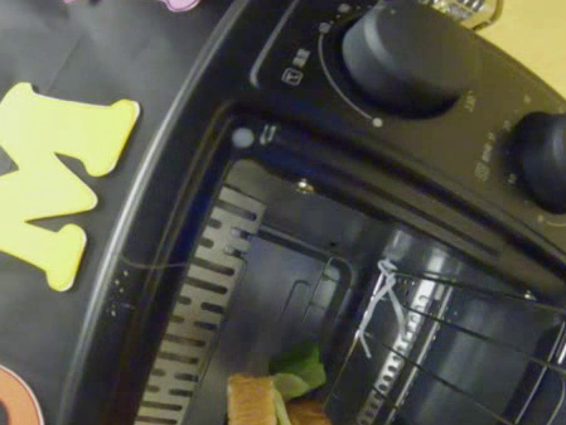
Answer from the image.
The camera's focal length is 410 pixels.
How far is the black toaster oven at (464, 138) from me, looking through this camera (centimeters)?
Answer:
11.4 cm
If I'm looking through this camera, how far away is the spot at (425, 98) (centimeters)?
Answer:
10.6 cm
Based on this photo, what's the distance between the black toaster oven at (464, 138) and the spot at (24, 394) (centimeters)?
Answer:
77.2 cm
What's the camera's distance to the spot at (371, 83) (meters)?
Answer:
0.106 m
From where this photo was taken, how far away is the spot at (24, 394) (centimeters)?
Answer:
55.8 cm
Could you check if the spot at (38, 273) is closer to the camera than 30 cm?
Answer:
No
